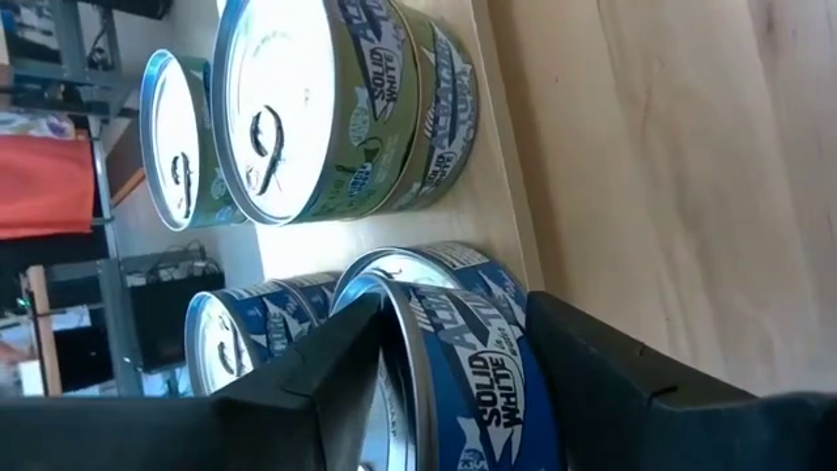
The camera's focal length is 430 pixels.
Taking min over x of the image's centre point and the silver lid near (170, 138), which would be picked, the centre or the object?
the object
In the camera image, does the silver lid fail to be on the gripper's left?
no
